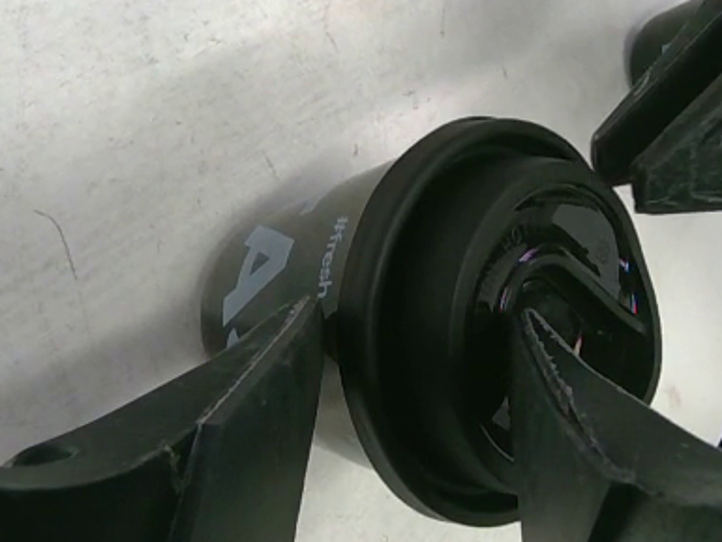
[INFO] point 132,255 distance from lens: 0.207 m
[INFO] sensor-to-point 83,280 distance: 0.199 m
[INFO] nearer of point 531,529 and point 407,475: point 531,529
[INFO] point 29,289 camera depth: 0.190 m
[INFO] point 398,102 depth value: 0.271 m
[INFO] point 398,102 → point 531,529 length: 0.194 m
[INFO] point 507,370 camera depth: 0.137 m
